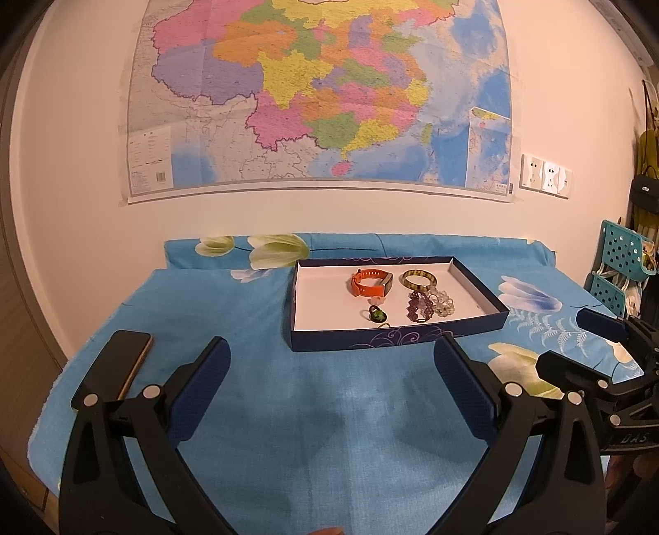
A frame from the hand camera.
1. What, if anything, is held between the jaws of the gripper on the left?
Nothing; its jaws are empty.
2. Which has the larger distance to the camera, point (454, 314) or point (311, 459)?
Point (454, 314).
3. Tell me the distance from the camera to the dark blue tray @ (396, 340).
28.1 cm.
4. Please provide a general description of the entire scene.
A table covered with a blue floral cloth stands against a pale wall on which a colourful map is displayed. A shallow box containing several small accessories rests on the cloth, and a phone lies to the left. Black robotic grippers extend into view from the lower part of the image.
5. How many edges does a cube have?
A cube has twelve edges.
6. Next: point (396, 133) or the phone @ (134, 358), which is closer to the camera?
The phone @ (134, 358).
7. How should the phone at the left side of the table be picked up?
It should be gripped gently by its side edges, without pressing on its flat face.
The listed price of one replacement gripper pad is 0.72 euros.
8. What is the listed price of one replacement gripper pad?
0.72 euros
